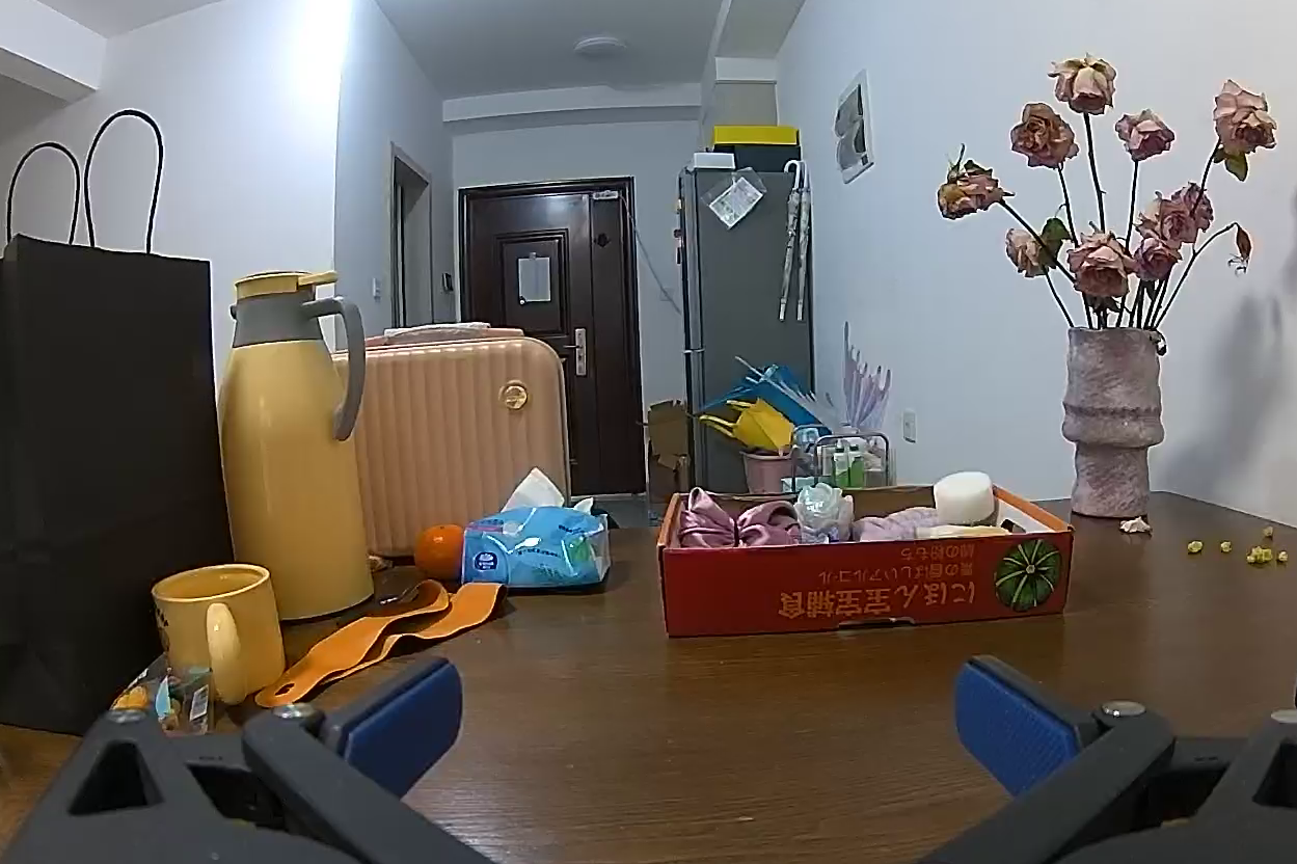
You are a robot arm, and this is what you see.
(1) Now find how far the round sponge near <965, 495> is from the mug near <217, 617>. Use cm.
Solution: Roughly 63.3 centimetres.
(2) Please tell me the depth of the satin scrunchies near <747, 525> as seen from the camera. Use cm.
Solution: Roughly 65.4 centimetres.
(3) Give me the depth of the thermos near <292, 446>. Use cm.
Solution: Roughly 59.6 centimetres.
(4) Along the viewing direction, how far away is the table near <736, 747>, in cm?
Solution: Roughly 40.7 centimetres.
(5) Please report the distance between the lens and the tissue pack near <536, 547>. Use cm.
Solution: Roughly 69.1 centimetres.
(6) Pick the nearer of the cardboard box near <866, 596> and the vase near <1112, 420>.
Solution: The cardboard box.
